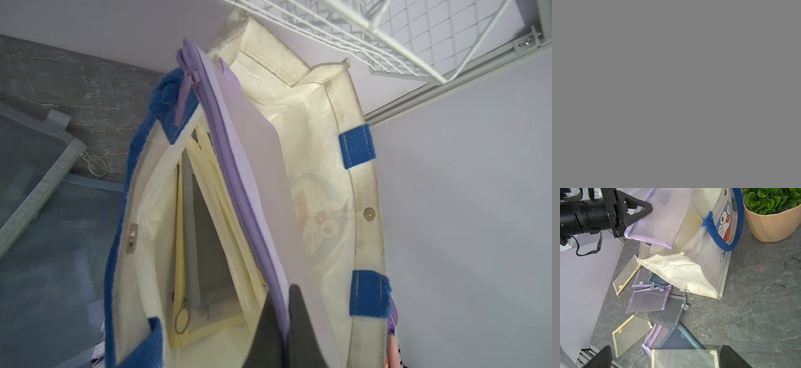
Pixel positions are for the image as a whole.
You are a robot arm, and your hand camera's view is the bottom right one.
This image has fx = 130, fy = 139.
1. Give the lateral move that would center the gripper on the pouch at pixel [660, 218].
0.014m left.
2. Would moving the gripper 0.09m in its pointing direction leave it still before the pouch at pixel [660, 218]? (Y/N)
Y.
3. As viewed from the wrist camera, by how much is the pouch at pixel [660, 218] above or below the gripper's line?
0.083m up.
